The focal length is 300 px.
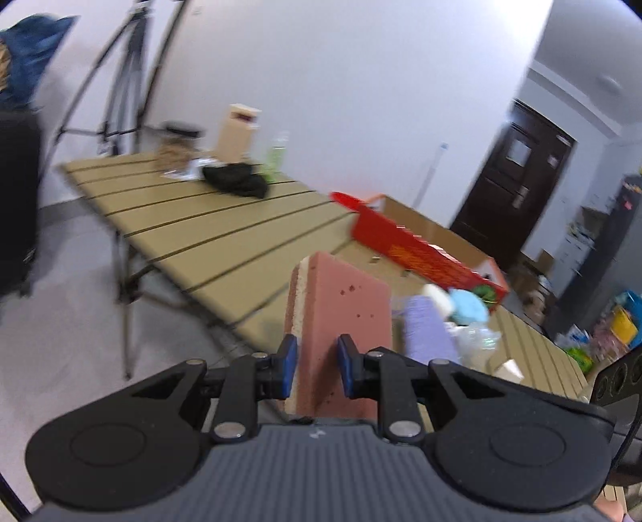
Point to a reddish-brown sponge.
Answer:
(341, 321)

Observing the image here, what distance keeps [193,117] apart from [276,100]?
0.863 metres

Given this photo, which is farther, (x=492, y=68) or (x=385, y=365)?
(x=492, y=68)

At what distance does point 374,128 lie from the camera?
1.634 metres

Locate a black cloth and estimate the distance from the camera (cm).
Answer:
(237,183), 52.0 cm

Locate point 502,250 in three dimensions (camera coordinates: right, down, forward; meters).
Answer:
(2.479, -0.256, 3.464)

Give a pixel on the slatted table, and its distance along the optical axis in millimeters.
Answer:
(201,229), 379 millimeters

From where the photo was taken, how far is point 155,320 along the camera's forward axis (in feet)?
2.666

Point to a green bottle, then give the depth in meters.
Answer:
(275, 159), 0.664 meters

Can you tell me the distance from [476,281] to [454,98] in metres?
1.425

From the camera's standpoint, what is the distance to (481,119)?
136.6cm

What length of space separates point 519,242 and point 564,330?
1813 millimetres

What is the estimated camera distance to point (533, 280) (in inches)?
108.60

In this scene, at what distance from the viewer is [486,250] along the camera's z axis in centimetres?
358.0

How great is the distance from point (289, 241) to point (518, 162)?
12.899ft

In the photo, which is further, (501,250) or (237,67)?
(501,250)

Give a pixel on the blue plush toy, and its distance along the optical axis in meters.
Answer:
(468, 307), 0.446 meters

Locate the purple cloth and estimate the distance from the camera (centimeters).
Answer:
(425, 333), 32.0 centimeters

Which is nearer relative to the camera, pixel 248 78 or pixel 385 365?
pixel 385 365

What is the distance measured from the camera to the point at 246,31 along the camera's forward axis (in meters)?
1.742

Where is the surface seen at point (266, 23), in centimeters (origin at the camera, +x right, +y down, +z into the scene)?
(-38.8, -184.7, 165.9)

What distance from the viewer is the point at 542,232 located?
313.5 cm

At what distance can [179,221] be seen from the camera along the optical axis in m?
0.374
